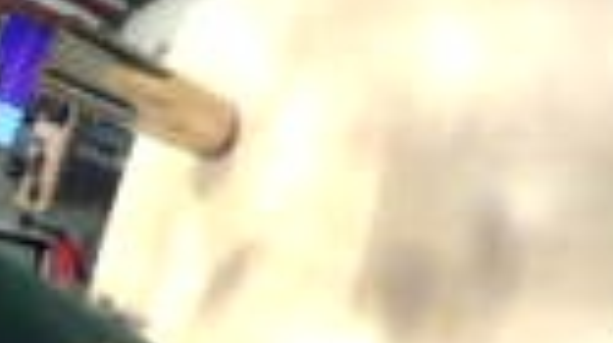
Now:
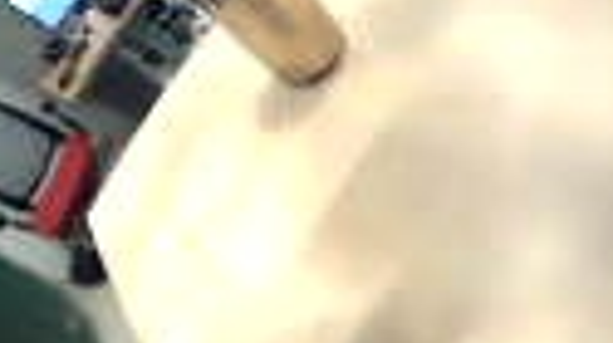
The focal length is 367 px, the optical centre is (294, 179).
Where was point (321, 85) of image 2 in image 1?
[229, 153]
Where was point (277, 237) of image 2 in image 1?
[226, 279]
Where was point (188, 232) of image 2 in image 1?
[166, 296]
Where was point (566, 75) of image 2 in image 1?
[393, 93]
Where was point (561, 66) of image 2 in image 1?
[389, 86]
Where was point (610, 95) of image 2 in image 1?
[427, 97]
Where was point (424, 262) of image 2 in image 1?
[322, 266]
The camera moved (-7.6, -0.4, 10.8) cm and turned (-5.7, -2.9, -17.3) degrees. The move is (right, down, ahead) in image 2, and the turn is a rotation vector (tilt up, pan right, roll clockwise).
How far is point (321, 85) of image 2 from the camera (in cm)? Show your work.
In image 1: (229, 153)
Lens distortion: small
Corrected for the turn = (229, 153) rotated by (5.7, 2.9, 17.3) degrees = (263, 101)
Disparity in x = 263 - 321 = -58 px
Pixels from centre = 263 - 294 = -31 px
Depth = (focal length * move right - pixels from centre * move ahead) / disparity = (367 * (-7.6) - (-31) * 10.8) / (-58) = (-2789.2 - (-334.8)) / (-58) = -2454.4 / (-58) = 42.3 cm
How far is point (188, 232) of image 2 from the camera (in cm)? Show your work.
In image 1: (166, 296)
Lens distortion: too large to triangulate
Depth by eye ~ 46.3 cm
